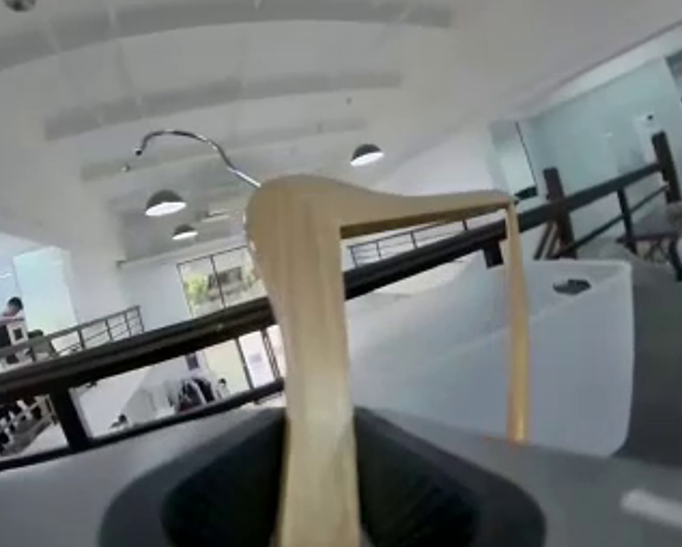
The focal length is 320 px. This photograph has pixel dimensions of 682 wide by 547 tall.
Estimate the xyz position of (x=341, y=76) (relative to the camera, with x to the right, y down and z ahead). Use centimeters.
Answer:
(4.4, -308.8, 454.7)

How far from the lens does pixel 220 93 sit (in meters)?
4.001

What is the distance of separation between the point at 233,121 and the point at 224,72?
3.711 ft

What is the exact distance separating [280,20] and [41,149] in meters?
3.629

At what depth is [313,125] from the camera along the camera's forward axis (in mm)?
5755

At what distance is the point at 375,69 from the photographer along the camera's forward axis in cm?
462.9

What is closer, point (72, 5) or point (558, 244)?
point (72, 5)

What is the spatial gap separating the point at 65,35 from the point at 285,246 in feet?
12.808

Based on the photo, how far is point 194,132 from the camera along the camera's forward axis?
459.9 centimetres

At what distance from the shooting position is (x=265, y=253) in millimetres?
121

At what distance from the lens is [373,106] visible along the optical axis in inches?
224.21

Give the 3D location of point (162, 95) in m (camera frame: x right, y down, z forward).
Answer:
(-2.358, -2.363, 3.542)

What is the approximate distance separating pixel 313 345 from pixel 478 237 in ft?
3.510

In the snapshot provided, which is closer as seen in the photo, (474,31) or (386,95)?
(474,31)

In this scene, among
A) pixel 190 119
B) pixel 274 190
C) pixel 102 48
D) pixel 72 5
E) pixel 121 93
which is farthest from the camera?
pixel 190 119

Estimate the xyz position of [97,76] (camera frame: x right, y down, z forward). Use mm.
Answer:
(-2767, -2248, 2714)

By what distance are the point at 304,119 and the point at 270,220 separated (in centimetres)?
601.5

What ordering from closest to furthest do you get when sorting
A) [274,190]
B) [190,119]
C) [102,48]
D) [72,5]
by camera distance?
[274,190] < [72,5] < [102,48] < [190,119]

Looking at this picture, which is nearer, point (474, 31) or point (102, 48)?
point (102, 48)

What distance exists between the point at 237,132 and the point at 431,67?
355.8 centimetres

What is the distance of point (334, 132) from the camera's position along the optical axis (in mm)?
6137

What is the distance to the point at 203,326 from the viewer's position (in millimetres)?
730

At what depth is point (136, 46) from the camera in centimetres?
258.6
